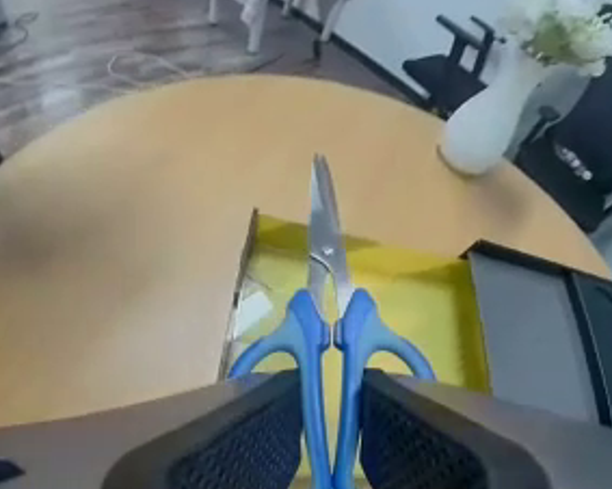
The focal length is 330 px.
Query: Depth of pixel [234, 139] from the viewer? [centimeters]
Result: 38.3 centimeters.
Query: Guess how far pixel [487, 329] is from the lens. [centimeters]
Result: 25.5 centimeters.
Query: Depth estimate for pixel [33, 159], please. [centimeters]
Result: 29.0 centimeters.
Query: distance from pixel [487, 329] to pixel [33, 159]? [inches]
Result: 18.8 inches.
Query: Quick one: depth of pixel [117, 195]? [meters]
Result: 0.299 meters.
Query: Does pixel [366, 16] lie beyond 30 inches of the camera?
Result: Yes.
